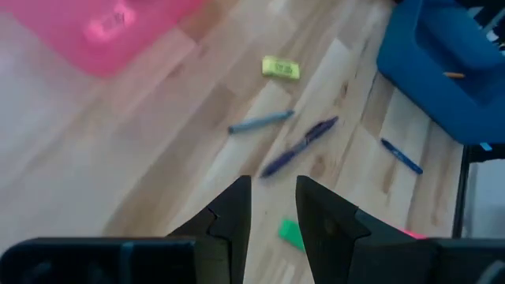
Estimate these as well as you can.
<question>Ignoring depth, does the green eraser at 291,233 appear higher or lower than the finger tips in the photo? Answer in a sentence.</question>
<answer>The green eraser at 291,233 is lower in the photo.</answer>
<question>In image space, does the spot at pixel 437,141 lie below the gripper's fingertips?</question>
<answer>No.</answer>
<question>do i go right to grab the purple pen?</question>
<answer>yes</answer>
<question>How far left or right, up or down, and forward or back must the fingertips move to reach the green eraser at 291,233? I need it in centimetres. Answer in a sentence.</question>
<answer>To bring the fingertips to the green eraser at 291,233, the gripper must move 2.8 centimetres right, 12.4 centimetres down and 12.3 centimetres forward.</answer>
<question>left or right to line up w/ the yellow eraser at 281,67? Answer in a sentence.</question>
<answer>Measured against the claw, the yellow eraser at 281,67 lies right.</answer>
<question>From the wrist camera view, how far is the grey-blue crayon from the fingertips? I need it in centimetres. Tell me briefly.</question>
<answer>Distance from the fingertips to the grey-blue crayon: 18.5 centimetres.</answer>
